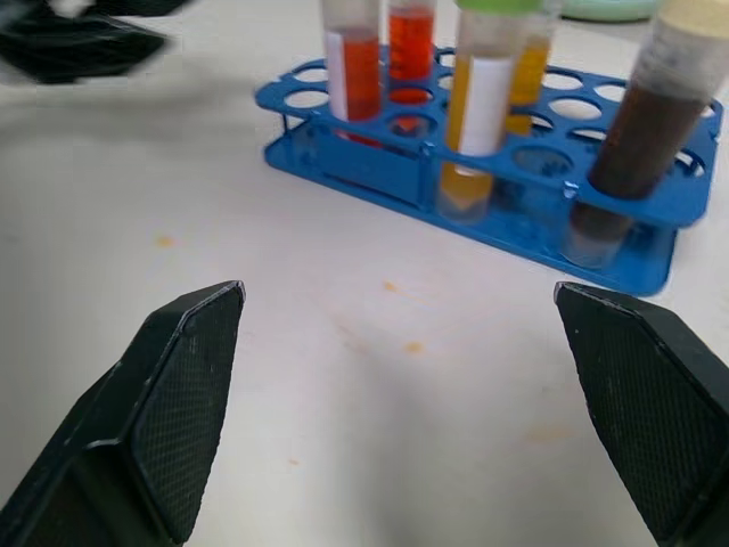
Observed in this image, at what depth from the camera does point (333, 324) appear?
0.20 metres

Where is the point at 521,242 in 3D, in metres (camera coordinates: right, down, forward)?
(0.082, -0.016, 0.231)

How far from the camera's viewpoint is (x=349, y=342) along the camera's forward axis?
7.65 inches

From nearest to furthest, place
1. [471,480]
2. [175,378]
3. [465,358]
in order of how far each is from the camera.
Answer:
[175,378], [471,480], [465,358]

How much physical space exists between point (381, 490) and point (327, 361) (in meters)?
0.06

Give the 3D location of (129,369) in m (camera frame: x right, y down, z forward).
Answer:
(-0.032, 0.013, 0.062)

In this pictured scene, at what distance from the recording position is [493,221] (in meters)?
0.24

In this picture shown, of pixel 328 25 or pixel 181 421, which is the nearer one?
pixel 181 421

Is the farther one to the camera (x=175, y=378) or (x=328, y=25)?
(x=328, y=25)

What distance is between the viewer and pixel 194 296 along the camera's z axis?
81mm

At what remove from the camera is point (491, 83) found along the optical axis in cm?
19.1

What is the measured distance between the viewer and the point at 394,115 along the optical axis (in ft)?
0.81

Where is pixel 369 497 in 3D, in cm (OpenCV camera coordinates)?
(0.3, 7.5, 15.0)

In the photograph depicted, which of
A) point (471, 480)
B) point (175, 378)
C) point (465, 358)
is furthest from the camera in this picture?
point (465, 358)

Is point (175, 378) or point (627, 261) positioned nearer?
point (175, 378)

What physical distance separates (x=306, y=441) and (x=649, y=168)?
0.563ft

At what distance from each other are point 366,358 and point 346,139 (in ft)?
0.40

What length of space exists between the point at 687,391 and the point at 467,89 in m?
0.17

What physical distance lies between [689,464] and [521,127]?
21.7 cm

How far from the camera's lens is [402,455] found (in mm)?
159

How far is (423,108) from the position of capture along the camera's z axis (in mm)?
250

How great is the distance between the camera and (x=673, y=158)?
178mm

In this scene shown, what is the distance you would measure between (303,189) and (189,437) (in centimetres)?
22.0
